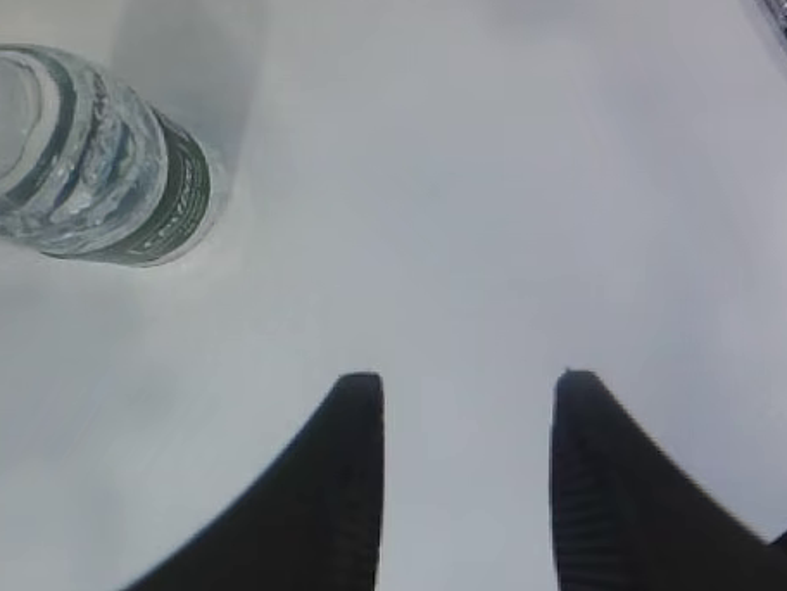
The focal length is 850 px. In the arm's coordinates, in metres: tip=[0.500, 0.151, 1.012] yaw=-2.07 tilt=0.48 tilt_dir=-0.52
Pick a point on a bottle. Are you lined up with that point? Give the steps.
Bottle: at (62, 161)
Spot straight below the gripper: (450, 349)
Offset right in the picture: about -0.109 m
Offset up in the picture: about 0.057 m
Picture right, in the arm's axes = (cos(yaw), sin(yaw)) = (cos(-2.07), sin(-2.07)) = (-0.479, -0.878)
Picture up, in the arm's axes = (-sin(yaw), cos(yaw)) = (0.878, -0.479)
Move = offset right * picture right + offset up * picture up = -0.109 * (-0.479, -0.878) + 0.057 * (0.878, -0.479) = (0.102, 0.068) m
Target = tip + move = (0.500, 0.151) + (0.102, 0.068) = (0.602, 0.219) m
Distance to move = sqrt(0.102^2 + 0.068^2) = 0.123 m
Lined up (within 0.02 m)? 0.123 >= 0.02, so no
